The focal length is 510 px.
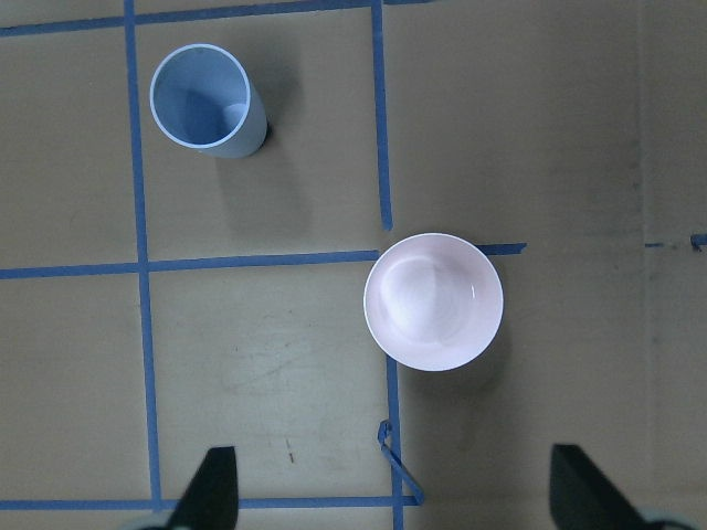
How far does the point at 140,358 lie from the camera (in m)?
0.51

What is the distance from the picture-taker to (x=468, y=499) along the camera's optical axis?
1.611 ft

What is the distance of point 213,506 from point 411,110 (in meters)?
0.42

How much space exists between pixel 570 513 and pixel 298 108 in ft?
1.42

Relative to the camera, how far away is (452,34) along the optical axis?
47.6cm

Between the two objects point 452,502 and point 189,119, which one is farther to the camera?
point 452,502

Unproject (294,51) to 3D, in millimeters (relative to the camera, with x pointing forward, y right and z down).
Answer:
(488, -61, -203)

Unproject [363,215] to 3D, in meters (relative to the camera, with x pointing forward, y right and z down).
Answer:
(0.488, 0.005, -0.046)

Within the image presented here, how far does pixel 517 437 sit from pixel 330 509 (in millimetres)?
194

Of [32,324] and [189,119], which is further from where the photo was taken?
[32,324]

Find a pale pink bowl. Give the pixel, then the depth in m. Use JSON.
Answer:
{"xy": [432, 301], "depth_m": 0.483}

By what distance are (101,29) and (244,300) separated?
0.30 m

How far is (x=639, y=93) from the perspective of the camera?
468 millimetres

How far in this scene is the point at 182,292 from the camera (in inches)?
19.76

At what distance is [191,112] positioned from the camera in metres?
0.46

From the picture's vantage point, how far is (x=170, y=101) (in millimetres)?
425

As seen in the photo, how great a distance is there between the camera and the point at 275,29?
0.49 meters
